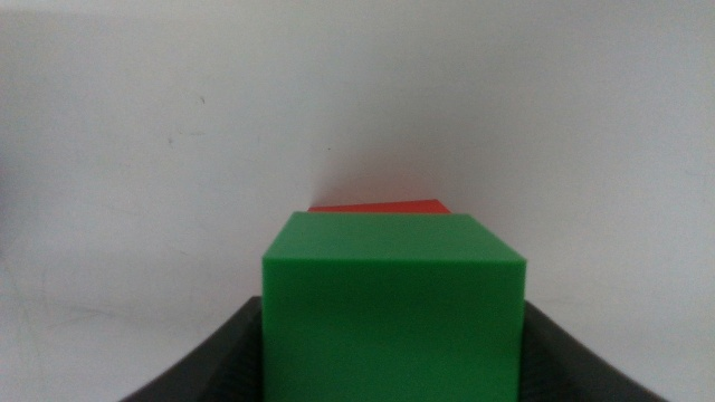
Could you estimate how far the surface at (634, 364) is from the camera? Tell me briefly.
Roughly 20.6cm from the viewpoint.
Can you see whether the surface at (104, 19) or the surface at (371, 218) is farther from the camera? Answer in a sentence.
It's the surface at (104, 19).
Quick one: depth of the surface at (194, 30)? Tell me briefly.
Estimated at 18.7cm.
